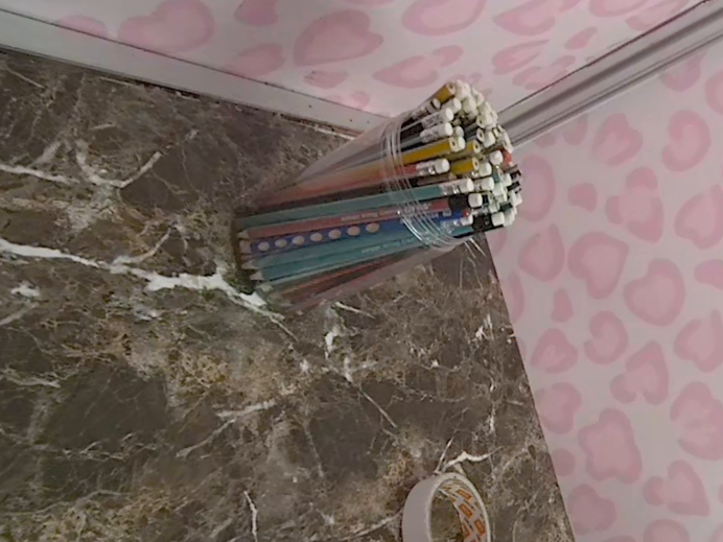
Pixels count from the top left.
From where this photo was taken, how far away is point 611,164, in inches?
Point 611,164 is at a depth of 31.1 in.
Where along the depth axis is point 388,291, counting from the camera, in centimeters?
Point 388,291 has a depth from the camera of 64.1 cm.
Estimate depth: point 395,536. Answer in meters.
The z-distance from the camera to point 395,536 is 0.542 m.
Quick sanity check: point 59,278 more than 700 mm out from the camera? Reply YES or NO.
NO
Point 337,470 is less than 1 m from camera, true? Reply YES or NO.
YES
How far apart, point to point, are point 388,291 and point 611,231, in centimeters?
The direct distance between point 388,291 and point 611,231 works out to 30.9 cm.
